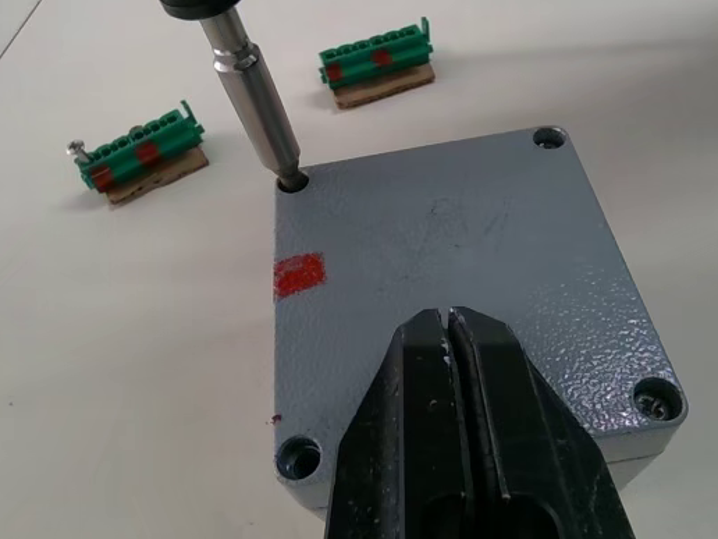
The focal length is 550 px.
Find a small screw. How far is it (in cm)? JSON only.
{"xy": [75, 151], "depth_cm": 20.2}
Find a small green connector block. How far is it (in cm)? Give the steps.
Pixel: (356, 61)
Endpoints: (320, 75), (428, 39)
Apparent size = sqrt((428 - 320)**2 + (75 - 39)**2) = 114 px
True size ~ 4.9 cm
Distance = focal length * true size / apparent size = 550 * 4.9 / 114 = 23.6 cm
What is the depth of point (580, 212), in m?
0.118
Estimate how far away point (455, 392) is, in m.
0.076
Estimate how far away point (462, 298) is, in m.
0.108
